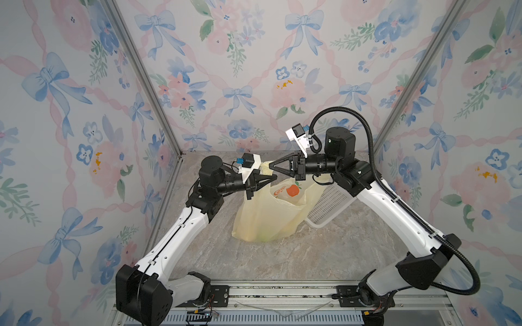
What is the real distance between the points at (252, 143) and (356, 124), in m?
0.597
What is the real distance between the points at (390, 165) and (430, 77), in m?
0.441
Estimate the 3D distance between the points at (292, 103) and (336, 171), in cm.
63.0
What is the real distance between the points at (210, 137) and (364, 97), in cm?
84.4
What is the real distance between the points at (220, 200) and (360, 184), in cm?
36.4
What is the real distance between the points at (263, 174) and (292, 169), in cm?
9.2
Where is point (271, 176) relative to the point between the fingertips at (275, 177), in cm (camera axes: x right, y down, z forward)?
-1.3, -0.4, -1.2
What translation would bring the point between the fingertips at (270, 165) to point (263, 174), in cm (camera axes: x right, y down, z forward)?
-1.9, 2.4, 1.7
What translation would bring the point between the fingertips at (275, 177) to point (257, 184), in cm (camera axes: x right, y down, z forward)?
-5.8, 2.0, -1.3
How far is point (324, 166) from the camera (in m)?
0.547
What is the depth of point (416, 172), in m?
0.921
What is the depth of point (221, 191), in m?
0.600
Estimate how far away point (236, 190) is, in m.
0.607
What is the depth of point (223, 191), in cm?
60.2
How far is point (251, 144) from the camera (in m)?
1.233
